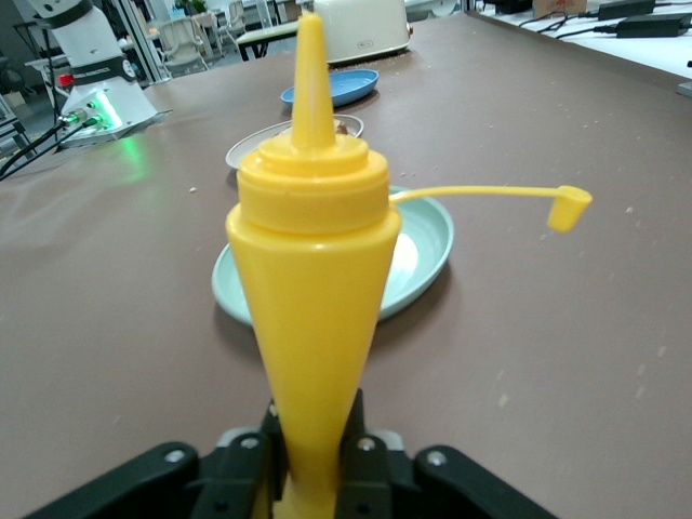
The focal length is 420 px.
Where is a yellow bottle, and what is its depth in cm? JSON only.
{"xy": [314, 226], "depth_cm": 9.0}
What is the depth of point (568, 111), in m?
0.55
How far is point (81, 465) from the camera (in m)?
0.25
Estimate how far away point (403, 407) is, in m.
0.24
